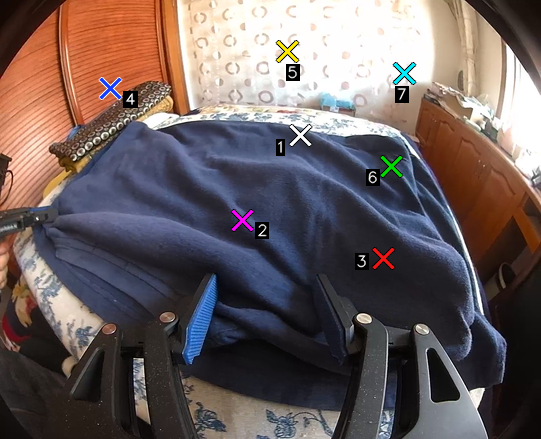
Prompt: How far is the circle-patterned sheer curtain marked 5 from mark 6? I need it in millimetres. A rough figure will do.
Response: 1965

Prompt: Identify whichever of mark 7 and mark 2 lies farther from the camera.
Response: mark 7

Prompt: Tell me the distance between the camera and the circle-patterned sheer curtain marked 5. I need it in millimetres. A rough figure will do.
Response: 1416

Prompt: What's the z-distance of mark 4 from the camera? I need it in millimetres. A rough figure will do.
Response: 649

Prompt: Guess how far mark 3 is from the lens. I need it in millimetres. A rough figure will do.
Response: 112

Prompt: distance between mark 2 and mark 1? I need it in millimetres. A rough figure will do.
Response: 163

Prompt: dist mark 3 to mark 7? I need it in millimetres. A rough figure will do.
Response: 2125

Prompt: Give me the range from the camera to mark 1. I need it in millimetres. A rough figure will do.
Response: 254

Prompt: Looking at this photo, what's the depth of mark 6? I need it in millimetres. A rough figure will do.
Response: 185

